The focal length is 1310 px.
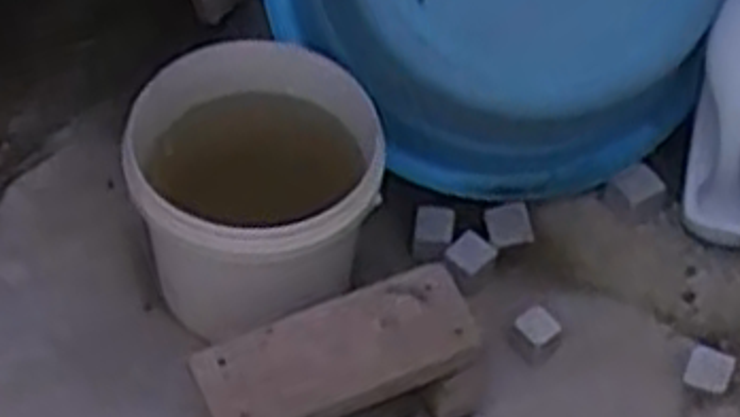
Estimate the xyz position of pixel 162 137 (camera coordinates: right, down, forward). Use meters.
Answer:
(-0.228, -0.078, 1.450)

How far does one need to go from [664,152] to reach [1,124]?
0.77 metres

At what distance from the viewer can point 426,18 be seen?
4.507ft

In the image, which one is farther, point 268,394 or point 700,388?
point 700,388

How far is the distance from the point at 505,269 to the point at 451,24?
11.59 inches

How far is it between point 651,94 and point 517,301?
0.28 metres

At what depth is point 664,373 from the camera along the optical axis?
55.82 inches

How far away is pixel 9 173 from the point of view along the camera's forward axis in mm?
1539

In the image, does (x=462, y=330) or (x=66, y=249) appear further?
(x=66, y=249)

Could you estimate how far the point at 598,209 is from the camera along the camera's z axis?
1500mm

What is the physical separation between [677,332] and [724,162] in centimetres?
19.2

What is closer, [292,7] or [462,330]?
[462,330]

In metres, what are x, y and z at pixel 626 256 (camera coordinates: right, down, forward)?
(0.289, 0.054, 1.481)

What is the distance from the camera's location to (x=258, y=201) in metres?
1.51

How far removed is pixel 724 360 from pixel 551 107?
0.33m

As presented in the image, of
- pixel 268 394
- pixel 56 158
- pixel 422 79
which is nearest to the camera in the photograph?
pixel 268 394

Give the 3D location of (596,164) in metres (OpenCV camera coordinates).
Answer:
(0.270, -0.052, 1.563)

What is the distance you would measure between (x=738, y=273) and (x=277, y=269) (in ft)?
1.74

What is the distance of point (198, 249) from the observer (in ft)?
4.31

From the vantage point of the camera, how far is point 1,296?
147.1cm

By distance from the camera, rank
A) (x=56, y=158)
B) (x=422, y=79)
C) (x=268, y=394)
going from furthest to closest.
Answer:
(x=56, y=158)
(x=422, y=79)
(x=268, y=394)

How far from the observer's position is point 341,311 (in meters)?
1.31

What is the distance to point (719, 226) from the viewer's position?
146.0 cm
